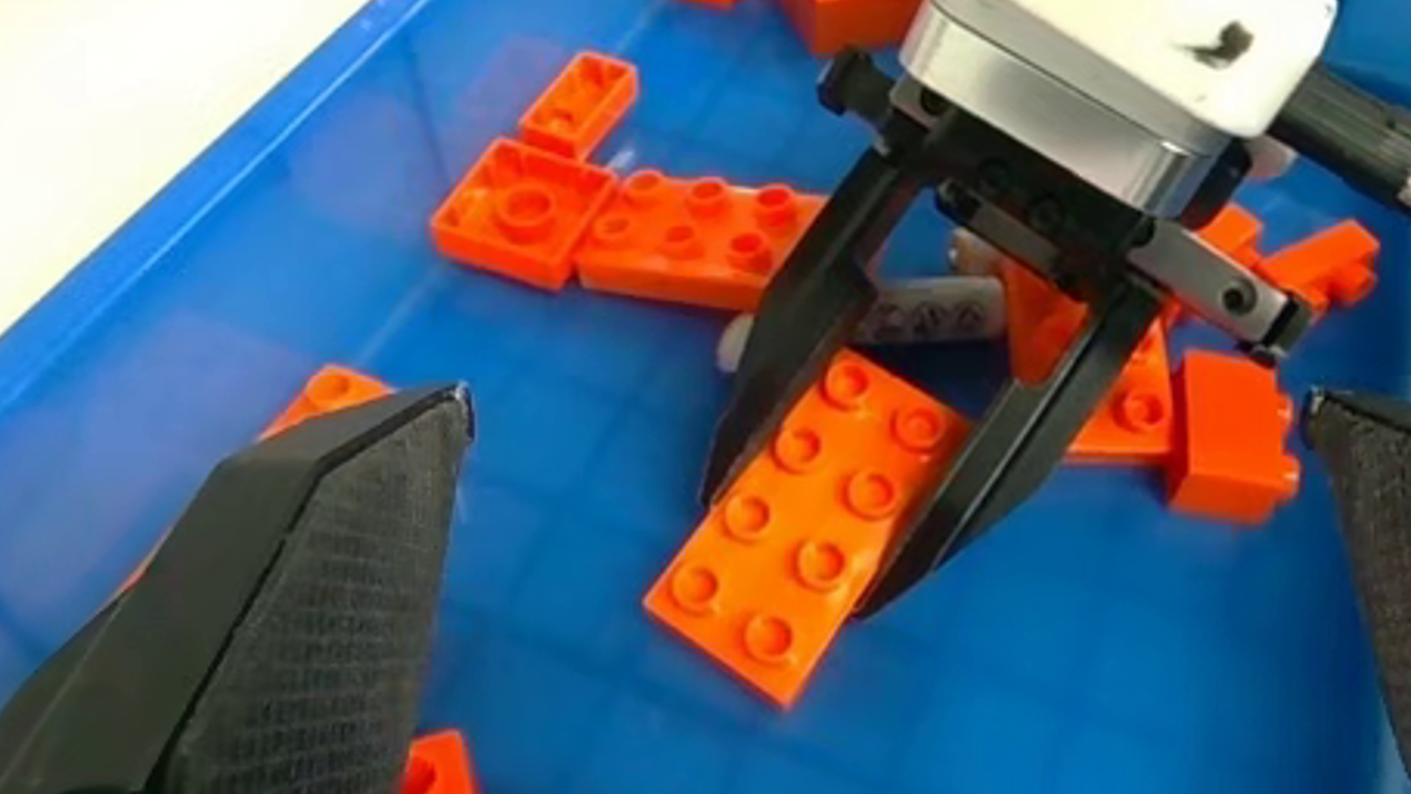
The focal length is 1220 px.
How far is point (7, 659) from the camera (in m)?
0.181
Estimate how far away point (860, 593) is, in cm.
20.7
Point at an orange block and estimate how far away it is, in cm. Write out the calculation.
Location: (767, 575)
Edges: (714, 656), (898, 380)
Apparent size = sqrt((898 - 714)**2 + (656 - 380)**2) = 332 px
True size ~ 6.0 cm
Depth = focal length * true size / apparent size = 1220 * 6.0 / 332 = 22.0 cm
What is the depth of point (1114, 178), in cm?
15.1
